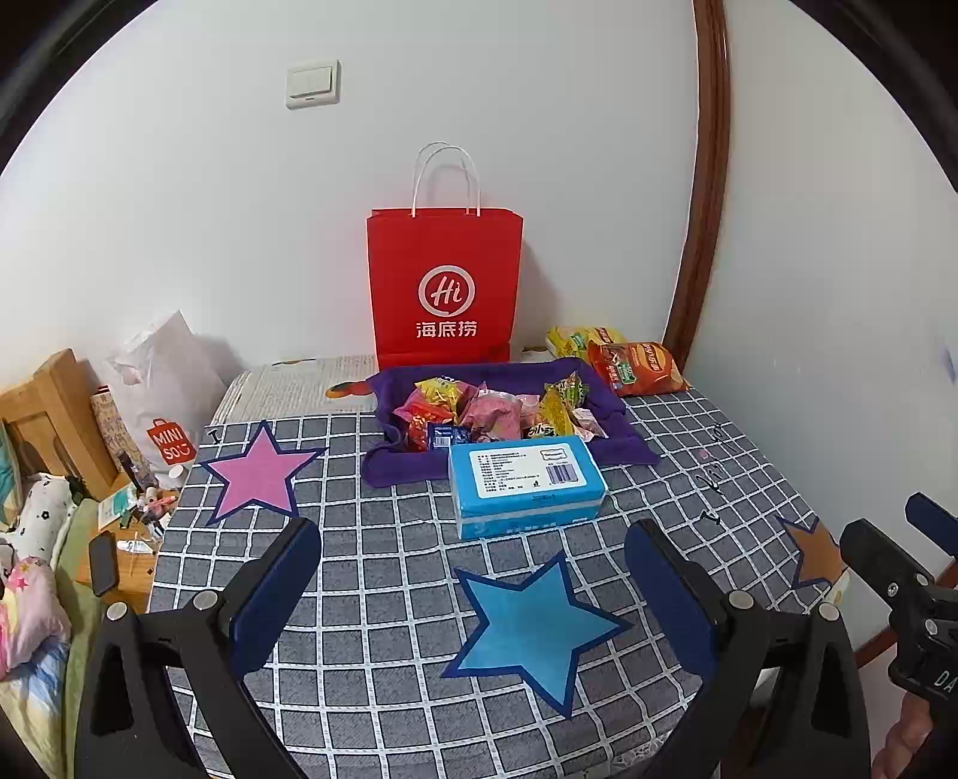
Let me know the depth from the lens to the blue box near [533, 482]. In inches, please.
It's about 14.3 in away.
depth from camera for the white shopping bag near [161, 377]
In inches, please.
I'd estimate 17.3 in.
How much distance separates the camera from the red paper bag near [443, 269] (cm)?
I'd say 50.7 cm.
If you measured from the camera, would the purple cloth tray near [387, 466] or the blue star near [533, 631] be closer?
the blue star
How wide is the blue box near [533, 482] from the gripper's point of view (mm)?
roughly 97 mm
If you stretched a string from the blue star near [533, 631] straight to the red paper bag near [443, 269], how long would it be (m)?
Roughly 0.473 m.
